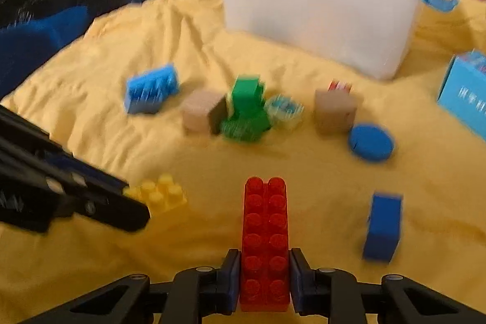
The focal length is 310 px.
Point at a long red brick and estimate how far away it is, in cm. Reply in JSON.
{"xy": [265, 242], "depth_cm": 13.4}
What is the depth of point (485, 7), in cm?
28.2
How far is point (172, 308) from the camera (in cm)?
7.2
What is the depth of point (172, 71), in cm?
26.7
